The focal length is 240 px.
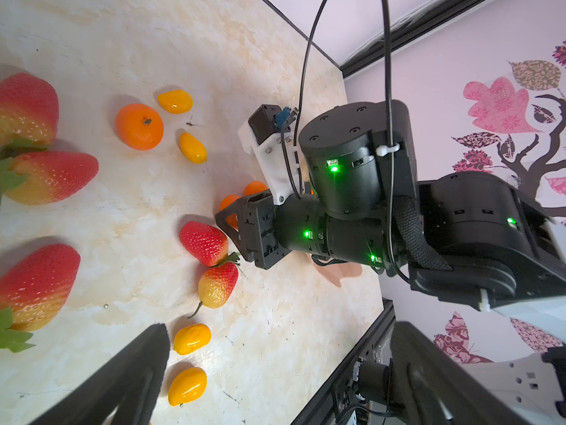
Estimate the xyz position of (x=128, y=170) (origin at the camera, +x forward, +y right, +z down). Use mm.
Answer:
(233, -156, -39)

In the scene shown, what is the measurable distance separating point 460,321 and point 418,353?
78.6 centimetres

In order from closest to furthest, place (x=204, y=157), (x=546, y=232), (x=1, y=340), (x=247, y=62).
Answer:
(x=1, y=340), (x=546, y=232), (x=204, y=157), (x=247, y=62)

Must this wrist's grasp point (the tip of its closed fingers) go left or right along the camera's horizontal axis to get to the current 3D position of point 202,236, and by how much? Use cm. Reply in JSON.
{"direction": "left", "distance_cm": 8.7}

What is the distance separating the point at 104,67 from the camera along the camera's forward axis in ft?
0.747

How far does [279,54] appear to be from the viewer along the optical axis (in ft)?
1.588

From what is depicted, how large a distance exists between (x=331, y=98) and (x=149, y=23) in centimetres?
50.2

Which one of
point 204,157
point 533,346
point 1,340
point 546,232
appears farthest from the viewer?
point 533,346

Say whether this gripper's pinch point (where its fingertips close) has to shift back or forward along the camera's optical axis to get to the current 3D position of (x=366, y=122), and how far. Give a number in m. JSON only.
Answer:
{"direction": "forward", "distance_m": 0.052}

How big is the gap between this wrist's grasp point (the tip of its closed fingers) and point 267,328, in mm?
276

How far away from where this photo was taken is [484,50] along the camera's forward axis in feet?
2.007

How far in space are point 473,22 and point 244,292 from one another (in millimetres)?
844

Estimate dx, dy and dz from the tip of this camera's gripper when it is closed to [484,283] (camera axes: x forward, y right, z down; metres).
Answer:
(0.047, 0.120, -0.008)

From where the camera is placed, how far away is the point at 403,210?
6.21 inches

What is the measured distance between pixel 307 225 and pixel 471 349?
742 mm

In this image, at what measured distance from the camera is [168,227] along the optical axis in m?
0.257

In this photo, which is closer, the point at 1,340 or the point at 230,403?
the point at 1,340

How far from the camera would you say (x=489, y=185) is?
172 mm

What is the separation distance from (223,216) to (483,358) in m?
0.794

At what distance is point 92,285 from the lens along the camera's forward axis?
0.200 meters

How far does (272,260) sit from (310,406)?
0.297m

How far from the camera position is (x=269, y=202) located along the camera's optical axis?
0.236m

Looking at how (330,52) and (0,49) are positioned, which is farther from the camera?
(330,52)

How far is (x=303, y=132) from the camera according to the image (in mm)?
171

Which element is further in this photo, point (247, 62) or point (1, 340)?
point (247, 62)

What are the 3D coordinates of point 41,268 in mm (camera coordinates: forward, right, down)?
(160, -167, 36)

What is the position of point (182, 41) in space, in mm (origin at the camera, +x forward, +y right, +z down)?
(303, -134, -212)
